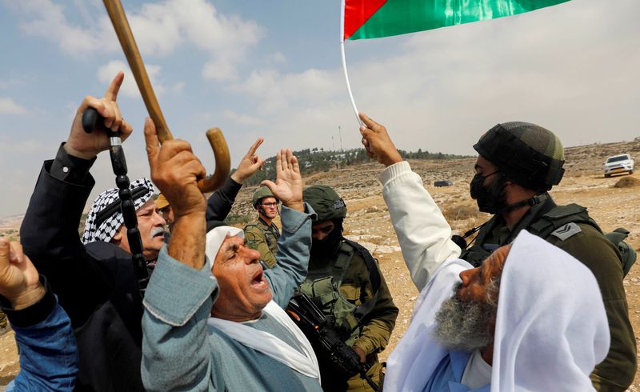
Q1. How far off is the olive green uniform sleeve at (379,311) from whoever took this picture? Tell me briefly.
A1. Depth: 2.02 meters.

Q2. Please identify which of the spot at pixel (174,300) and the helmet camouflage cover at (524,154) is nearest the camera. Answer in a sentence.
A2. The spot at pixel (174,300) is the nearer one.

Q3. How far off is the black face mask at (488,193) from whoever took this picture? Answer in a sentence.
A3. The depth is 1.52 meters.

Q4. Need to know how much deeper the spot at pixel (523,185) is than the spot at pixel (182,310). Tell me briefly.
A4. Approximately 0.61 meters.

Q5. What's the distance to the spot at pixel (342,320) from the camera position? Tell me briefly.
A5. Looks like 1.85 meters.

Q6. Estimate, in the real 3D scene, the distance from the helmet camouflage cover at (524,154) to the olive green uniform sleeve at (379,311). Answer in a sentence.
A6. My estimate is 0.93 meters.

